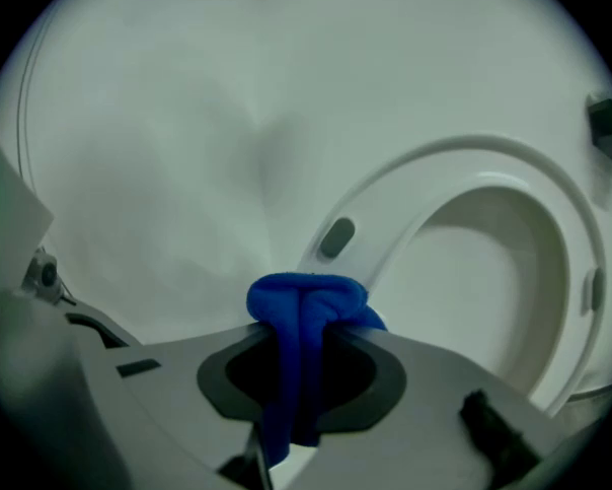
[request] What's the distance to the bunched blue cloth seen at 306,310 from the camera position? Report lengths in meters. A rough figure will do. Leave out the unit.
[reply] 0.09
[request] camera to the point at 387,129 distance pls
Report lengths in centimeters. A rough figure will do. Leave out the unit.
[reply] 28
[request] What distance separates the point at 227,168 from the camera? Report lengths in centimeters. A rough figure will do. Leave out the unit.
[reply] 43
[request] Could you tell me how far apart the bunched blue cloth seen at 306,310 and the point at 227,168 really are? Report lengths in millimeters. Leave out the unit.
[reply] 513
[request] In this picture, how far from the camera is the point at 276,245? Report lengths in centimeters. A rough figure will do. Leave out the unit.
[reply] 62
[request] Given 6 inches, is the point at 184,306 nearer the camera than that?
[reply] no
